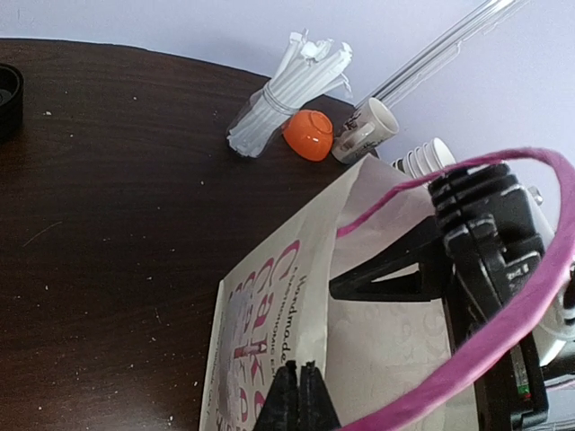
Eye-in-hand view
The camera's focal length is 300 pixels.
Measured from the camera, the farther of the point at [90, 412] and the point at [146, 275] is the point at [146, 275].
The point at [446, 303] is at a depth of 170mm.
The z-distance from the camera to the point at [462, 207] is 70mm.
The scene depth at the point at [207, 21] is 452mm.
